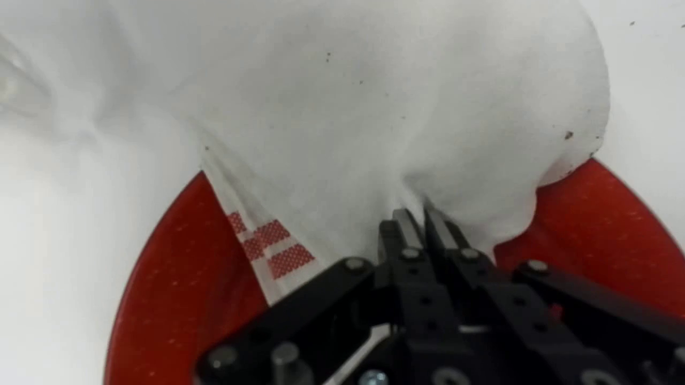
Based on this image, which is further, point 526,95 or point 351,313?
point 526,95

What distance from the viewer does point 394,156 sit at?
0.171m

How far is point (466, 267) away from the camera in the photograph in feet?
0.407

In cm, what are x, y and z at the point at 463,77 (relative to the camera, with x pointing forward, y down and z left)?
(16.4, -4.9, -5.0)

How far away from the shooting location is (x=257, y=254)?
0.570 ft

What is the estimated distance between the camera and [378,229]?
0.562ft

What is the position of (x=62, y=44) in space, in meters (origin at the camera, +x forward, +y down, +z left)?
(0.241, -0.092, 0.173)

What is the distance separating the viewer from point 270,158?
6.89 inches

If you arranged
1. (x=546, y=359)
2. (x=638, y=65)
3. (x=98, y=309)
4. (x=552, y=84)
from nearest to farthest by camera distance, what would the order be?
1. (x=546, y=359)
2. (x=552, y=84)
3. (x=98, y=309)
4. (x=638, y=65)

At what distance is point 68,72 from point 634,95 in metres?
0.336

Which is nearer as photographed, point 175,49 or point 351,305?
point 351,305

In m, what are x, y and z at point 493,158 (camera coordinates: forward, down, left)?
(0.165, -0.015, -0.062)

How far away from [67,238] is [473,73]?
0.726 ft

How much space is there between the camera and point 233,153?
0.173 m

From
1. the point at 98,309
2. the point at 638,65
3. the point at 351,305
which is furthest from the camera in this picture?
the point at 638,65

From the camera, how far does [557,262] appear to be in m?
0.193

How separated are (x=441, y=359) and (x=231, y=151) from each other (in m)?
0.129

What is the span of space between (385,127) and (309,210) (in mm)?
50

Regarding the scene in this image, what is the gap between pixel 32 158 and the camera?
22.3 centimetres

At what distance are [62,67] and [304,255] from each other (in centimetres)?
19.5

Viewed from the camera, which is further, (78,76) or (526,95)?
(78,76)

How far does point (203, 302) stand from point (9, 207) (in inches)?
5.29

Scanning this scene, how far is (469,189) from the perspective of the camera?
16.7cm
